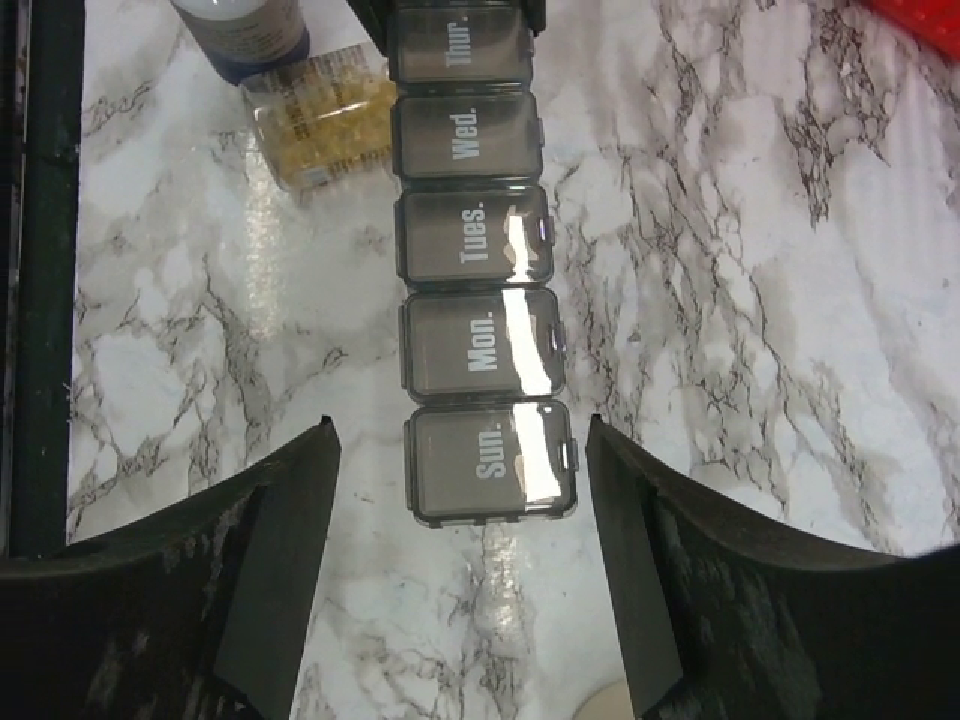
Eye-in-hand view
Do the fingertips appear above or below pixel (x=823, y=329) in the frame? below
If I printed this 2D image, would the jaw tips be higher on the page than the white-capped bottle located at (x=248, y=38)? no
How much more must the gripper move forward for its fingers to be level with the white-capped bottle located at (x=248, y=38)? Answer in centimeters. 18.3 cm
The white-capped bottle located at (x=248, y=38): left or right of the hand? left
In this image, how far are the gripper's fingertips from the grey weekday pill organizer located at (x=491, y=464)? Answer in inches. 0.4 in
